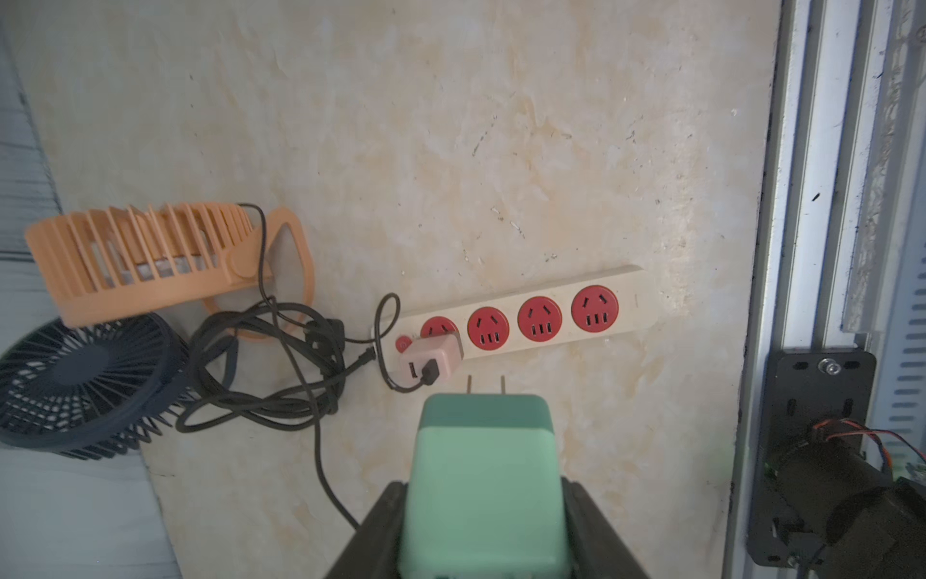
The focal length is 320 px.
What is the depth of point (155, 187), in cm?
33.7
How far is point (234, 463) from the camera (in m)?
0.40
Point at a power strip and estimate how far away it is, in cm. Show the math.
Pixel: (628, 282)
Endpoints: (383, 351), (656, 292)
Span in the image = √((656 − 383)² + (351 − 292)²) = 279 px
Real span ≈ 24.0 cm
Depth = focal length × real span / span in the image = 320 × 24.0 / 279 = 27.5 cm
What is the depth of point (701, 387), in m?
0.29
